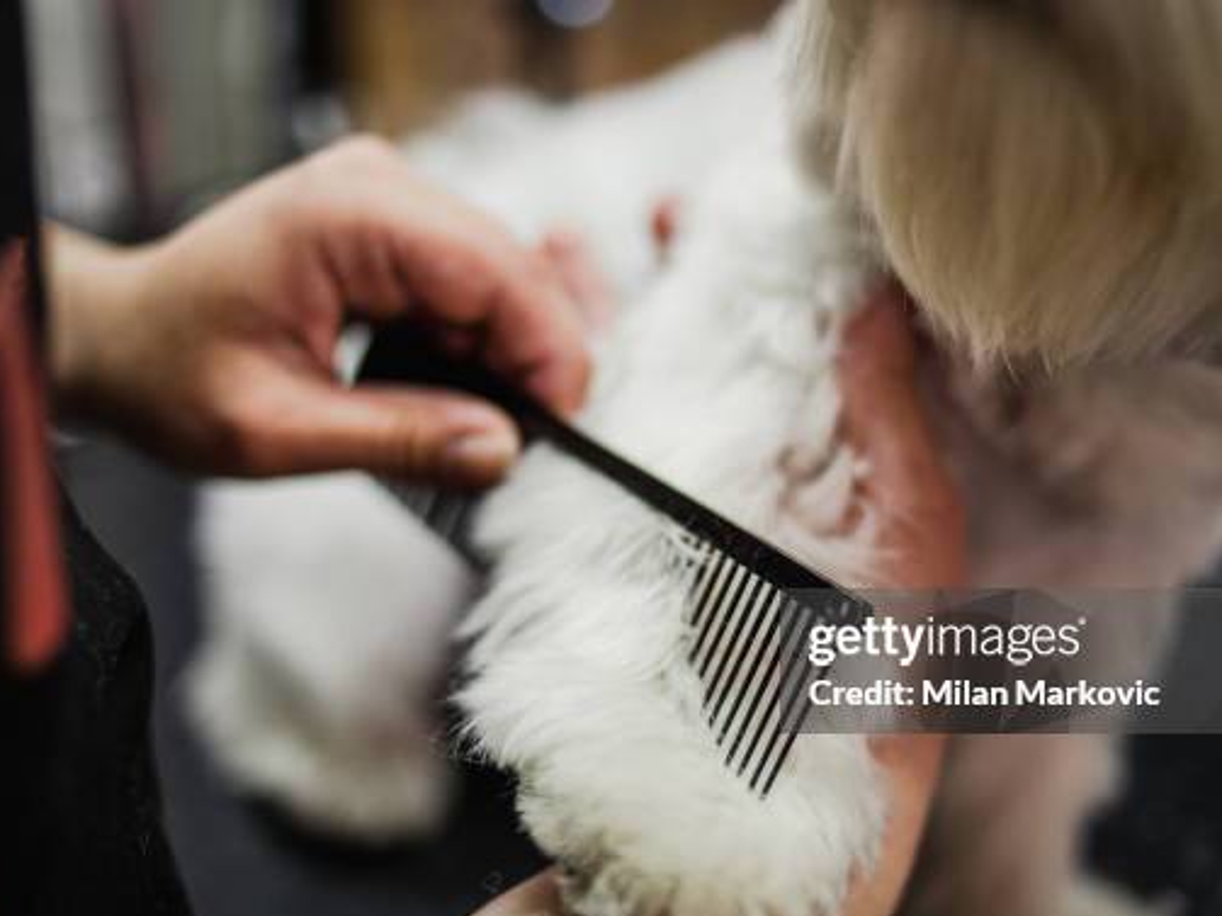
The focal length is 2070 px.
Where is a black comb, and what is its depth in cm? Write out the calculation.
Pixel: (713, 547)
Endpoints: (382, 324), (805, 688)
Apparent size = √((805 − 382)² + (688 − 324)²) = 558 px
True size ≈ 16.0 cm
Depth = focal length × true size ÷ apparent size = 2070 × 16.0 ÷ 558 = 59.4 cm
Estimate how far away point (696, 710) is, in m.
0.592
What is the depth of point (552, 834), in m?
0.570
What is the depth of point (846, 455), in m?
0.664
